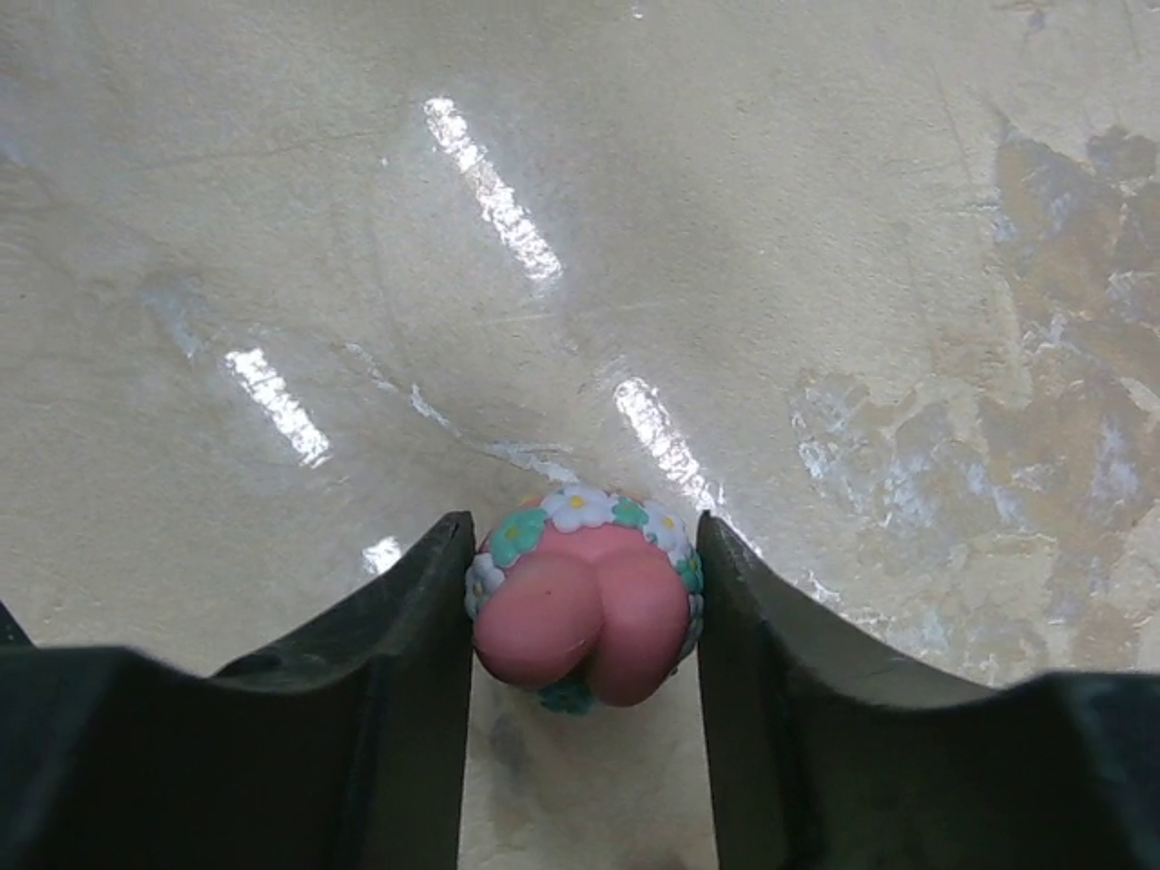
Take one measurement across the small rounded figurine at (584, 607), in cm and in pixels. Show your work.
True size ≈ 3.9 cm
Endpoints: (584, 486), (584, 711)
Apparent size = 711 - 486 = 225 px
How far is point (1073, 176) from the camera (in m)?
0.185
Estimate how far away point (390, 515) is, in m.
0.169
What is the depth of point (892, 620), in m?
0.179
